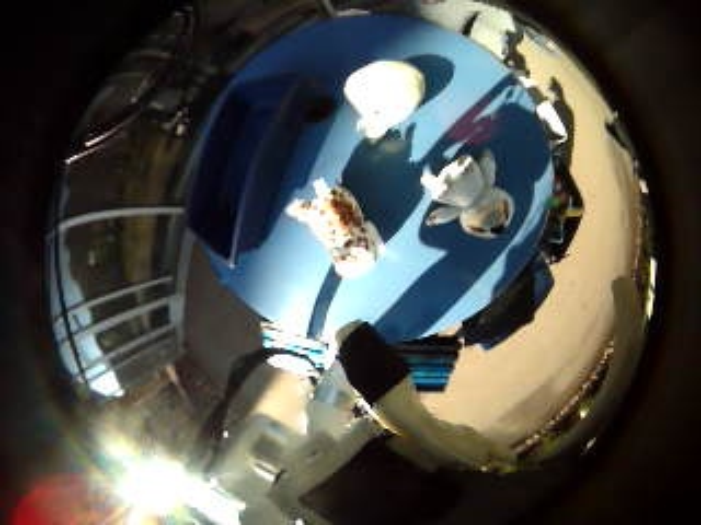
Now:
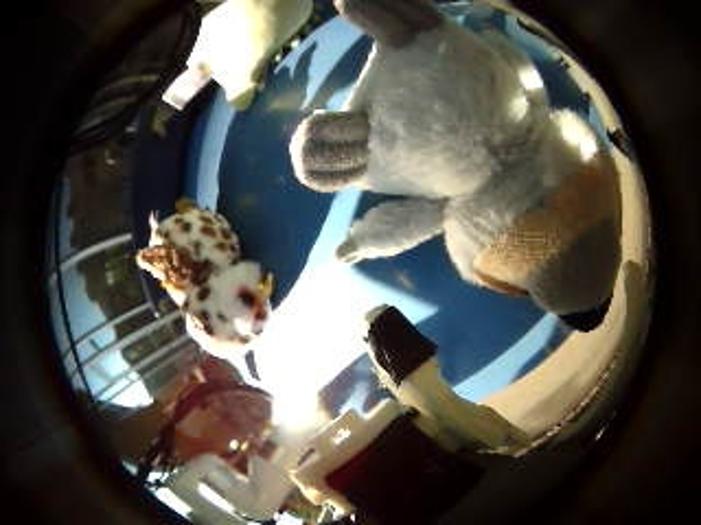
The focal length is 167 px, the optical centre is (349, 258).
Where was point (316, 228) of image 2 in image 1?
[410, 212]
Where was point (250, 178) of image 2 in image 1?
[374, 182]
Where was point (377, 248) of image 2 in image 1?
[441, 218]
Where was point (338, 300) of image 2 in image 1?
[413, 245]
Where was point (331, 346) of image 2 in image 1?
[403, 274]
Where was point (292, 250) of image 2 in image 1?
[394, 220]
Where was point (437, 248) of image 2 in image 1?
[454, 224]
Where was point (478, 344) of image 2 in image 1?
[470, 267]
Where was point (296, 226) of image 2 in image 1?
[400, 210]
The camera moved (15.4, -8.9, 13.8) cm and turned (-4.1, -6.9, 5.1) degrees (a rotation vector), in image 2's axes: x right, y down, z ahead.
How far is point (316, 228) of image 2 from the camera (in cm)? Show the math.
Same point in image 1: (410, 212)
Lens distortion: small
Without the rotation = (410, 212) rotated by (4.1, 6.9, -5.1) degrees = (430, 189)
Disparity in x = 430 - 316 = 114 px
Pixels from centre = 430 - 349 = 81 px
Depth = (focal length * move right - pixels from centre * move ahead) / disparity = (167 * 15.4 - 81 * 13.8) / 114 = (2571.8 - 1117.8) / 114 = 1454 / 114 = 12.8 cm
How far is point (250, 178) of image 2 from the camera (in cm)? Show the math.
Same point in image 1: (374, 182)
Lens distortion: too large to triangulate
Depth by eye ~ 12.8 cm
